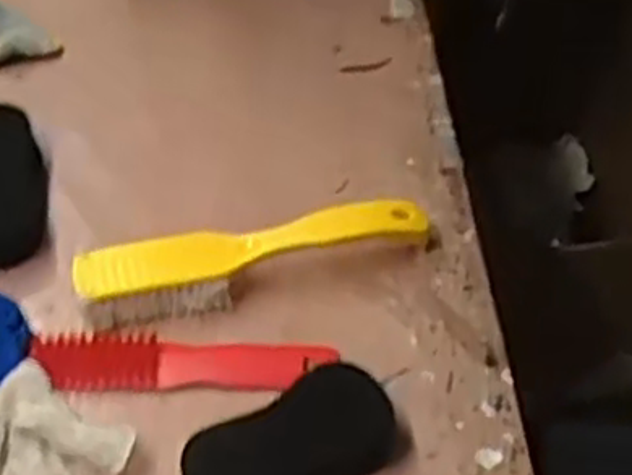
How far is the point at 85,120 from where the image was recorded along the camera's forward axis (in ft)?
2.54

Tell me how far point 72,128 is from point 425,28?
28.2cm

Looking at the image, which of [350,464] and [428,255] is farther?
[428,255]

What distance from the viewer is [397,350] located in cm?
66.3

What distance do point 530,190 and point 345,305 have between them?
85.2cm

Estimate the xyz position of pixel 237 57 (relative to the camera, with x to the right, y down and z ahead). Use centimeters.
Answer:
(-5.9, -13.4, 81.5)

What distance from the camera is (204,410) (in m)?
0.64

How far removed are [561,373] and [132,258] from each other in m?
0.76

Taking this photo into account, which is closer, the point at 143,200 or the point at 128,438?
the point at 128,438

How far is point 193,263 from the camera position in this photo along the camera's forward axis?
2.164ft

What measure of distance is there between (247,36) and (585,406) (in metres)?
0.70

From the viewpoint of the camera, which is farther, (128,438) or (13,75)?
(13,75)

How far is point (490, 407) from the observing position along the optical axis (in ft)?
2.09

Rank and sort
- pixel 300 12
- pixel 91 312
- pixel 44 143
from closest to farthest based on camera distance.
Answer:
pixel 91 312 → pixel 44 143 → pixel 300 12

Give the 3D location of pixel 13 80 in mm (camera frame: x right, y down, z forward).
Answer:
(-222, -114, 789)

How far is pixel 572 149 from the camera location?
4.879 ft

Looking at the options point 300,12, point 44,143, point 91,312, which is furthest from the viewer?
point 300,12

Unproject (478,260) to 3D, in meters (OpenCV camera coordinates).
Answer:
(0.109, 0.016, 0.717)

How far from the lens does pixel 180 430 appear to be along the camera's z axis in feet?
2.09

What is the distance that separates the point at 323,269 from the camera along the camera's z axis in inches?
27.33

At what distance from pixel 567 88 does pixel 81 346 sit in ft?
2.98

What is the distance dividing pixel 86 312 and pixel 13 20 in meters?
0.26

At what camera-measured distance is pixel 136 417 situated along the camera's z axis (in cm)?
63.7
